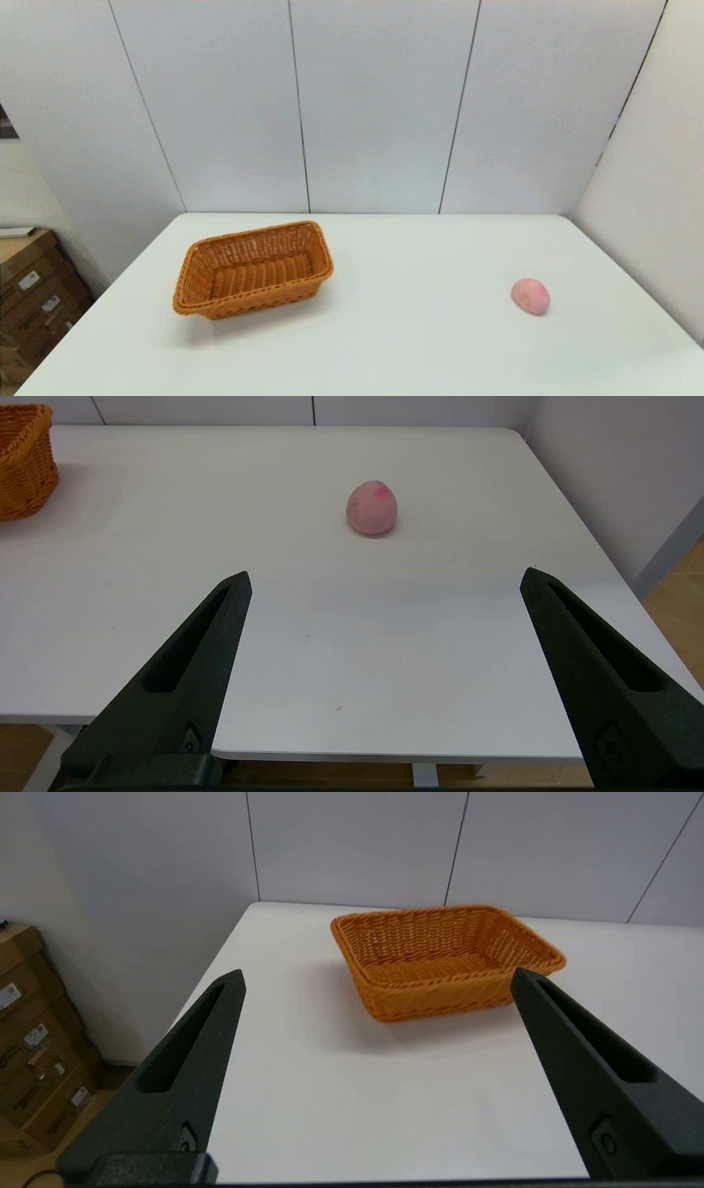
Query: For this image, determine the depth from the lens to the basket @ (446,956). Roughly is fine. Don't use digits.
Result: sixty-one centimetres
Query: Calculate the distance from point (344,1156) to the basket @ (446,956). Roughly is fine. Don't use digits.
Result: thirty-nine centimetres
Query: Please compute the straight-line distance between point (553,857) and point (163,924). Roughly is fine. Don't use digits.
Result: eighty-three centimetres
